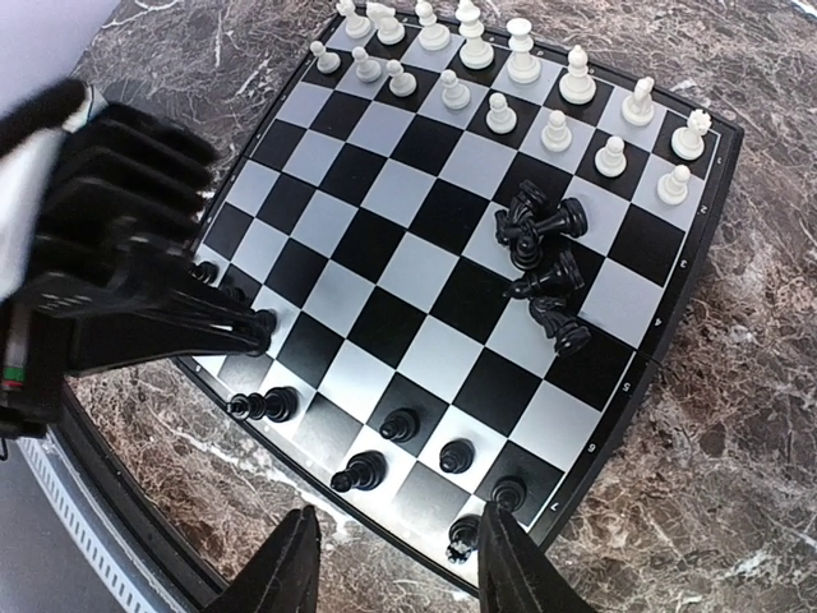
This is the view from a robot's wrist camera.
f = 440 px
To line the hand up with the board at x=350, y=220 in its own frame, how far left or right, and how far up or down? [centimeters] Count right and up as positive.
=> -2.6, 2.9
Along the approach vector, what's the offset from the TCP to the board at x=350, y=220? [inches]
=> 6.7
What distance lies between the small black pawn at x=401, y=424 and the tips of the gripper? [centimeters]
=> 10.7
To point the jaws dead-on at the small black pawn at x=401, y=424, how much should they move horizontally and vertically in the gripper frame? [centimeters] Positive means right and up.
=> 0.2, -4.9
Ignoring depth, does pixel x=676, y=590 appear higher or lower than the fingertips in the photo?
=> lower
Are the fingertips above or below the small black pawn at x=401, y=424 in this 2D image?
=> below
